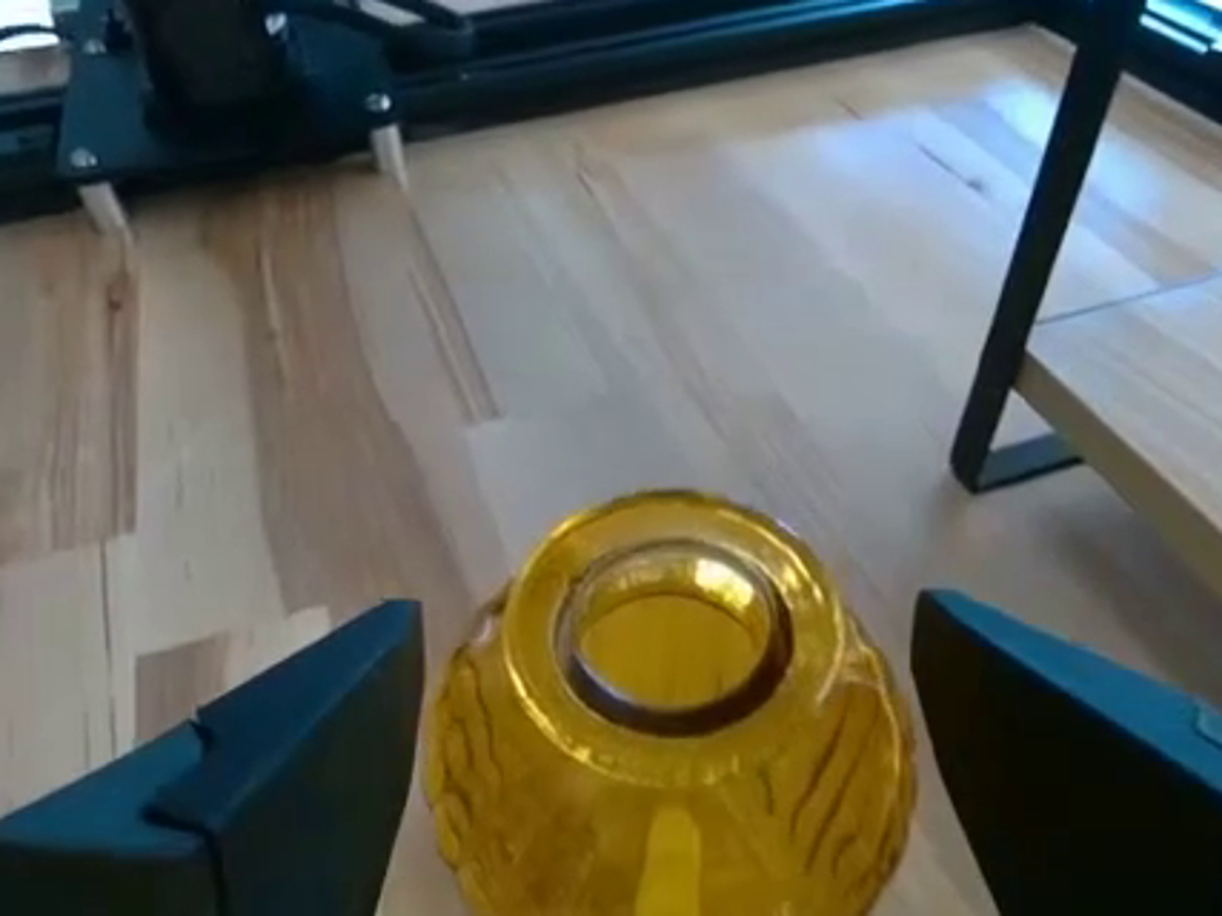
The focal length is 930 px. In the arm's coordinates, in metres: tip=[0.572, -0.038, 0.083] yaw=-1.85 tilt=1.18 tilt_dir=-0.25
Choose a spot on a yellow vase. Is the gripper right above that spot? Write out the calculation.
Yellow vase: pixel (673, 725)
Where the gripper would land: (675, 633)
Gap right in the picture ≈ -0.001 m
Gap up in the picture ≈ -0.017 m
Picture right, in the arm's axes = (cos(yaw), sin(yaw)) = (cos(-1.85), sin(-1.85)) = (-0.276, -0.961)
Picture up, in the arm's axes = (-sin(yaw), cos(yaw)) = (0.961, -0.276)
Move = gap right × picture right + gap up × picture up = -0.001 × (-0.276, -0.961) + (-0.017) × (0.961, -0.276) = (-0.016, 0.006) m
New position = tip + move = (0.572, -0.038) + (-0.016, 0.006) = (0.556, -0.032) m
Length of the move = √((-0.016)² + 0.006²) = 0.017 m
Lined up (within 0.02 m)? 0.017 < 0.02, so yes
